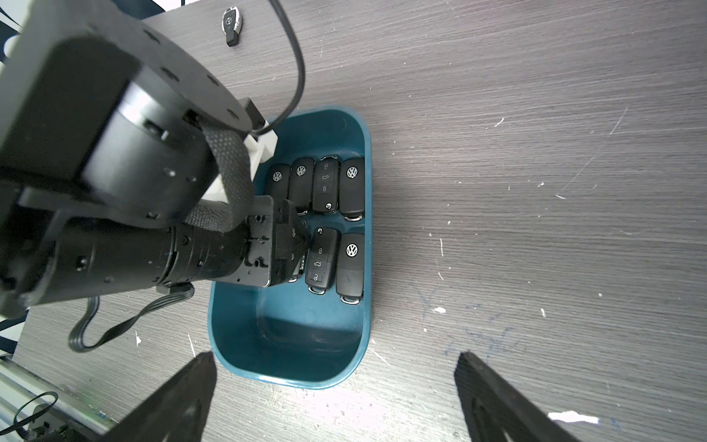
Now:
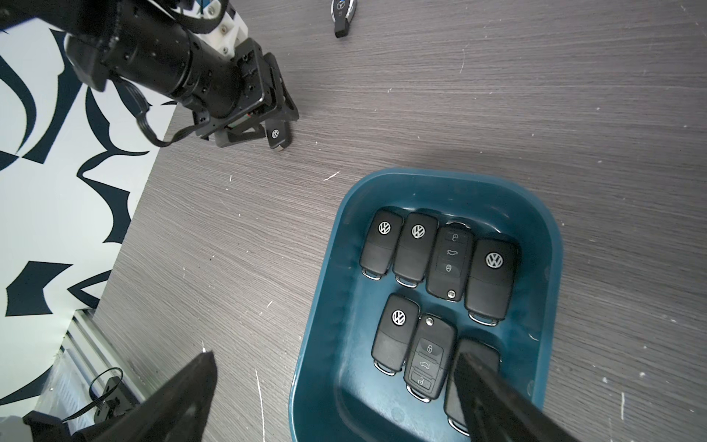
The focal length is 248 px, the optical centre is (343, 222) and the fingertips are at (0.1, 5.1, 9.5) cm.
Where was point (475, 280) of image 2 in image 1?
[343, 191]
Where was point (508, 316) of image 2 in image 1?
[365, 206]
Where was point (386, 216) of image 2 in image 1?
[277, 168]
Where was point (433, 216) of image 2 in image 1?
[313, 159]
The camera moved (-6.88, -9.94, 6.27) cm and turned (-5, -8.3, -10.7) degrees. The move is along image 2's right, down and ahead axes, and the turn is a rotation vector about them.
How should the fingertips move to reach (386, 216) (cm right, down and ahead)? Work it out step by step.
In image 1: (277, 168)
Lens distortion: small
Corrected for the turn = (277, 168) rotated by (5, 8.3, 10.7) degrees = (326, 138)
Disparity in y = 138 - 216 = -78 px
Pixels from centre = 138 - 222 = -84 px
Depth = (focal length * move down - pixels from centre * move ahead) / disparity = (248 * (-9.94) - (-84) * 6.27) / (-78) = (-2465.12 - (-526.68)) / (-78) = -1938.44 / (-78) = 24.9 cm
Right of the camera ≈ 4.2 cm
Down from the camera ≈ -0.5 cm
From the fingertips = (right, down, depth) - fingertips = (4.2, -0.5, 24.9) - (0.1, 5.1, 9.5) = (4.1, -5.6, 15.4) cm
If I closed now, would that point be between the fingertips? no
